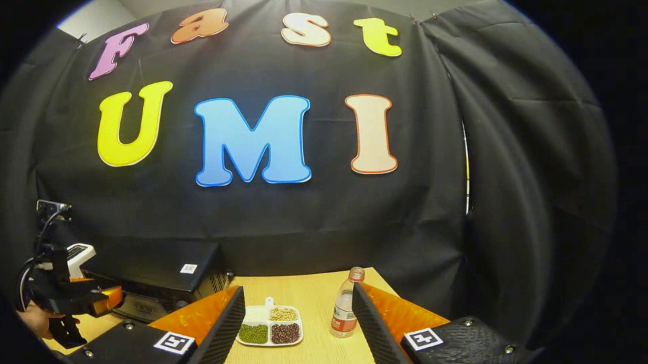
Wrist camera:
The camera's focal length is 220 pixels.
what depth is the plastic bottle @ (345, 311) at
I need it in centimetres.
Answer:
36.0 centimetres
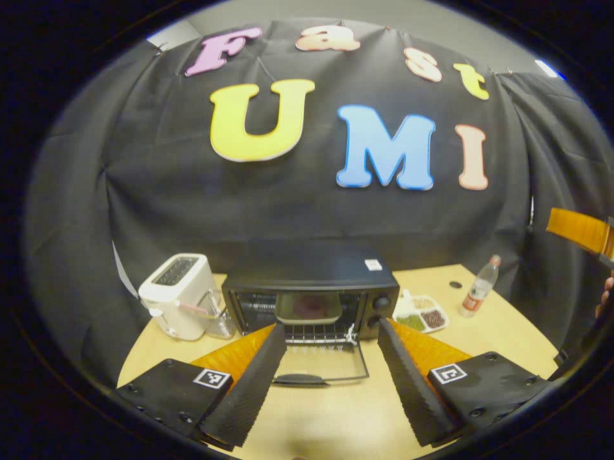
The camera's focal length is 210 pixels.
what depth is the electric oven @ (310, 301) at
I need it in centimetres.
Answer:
47.9 centimetres
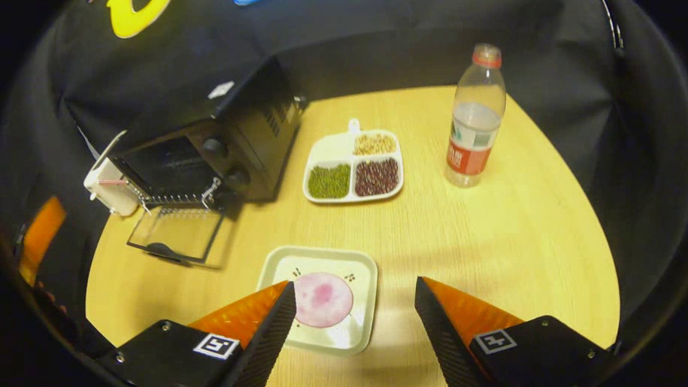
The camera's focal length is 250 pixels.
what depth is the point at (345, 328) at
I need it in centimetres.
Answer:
23.9 centimetres
